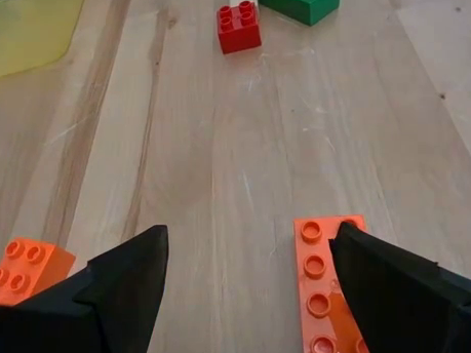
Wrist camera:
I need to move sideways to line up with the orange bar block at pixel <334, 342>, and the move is 3 cm right.
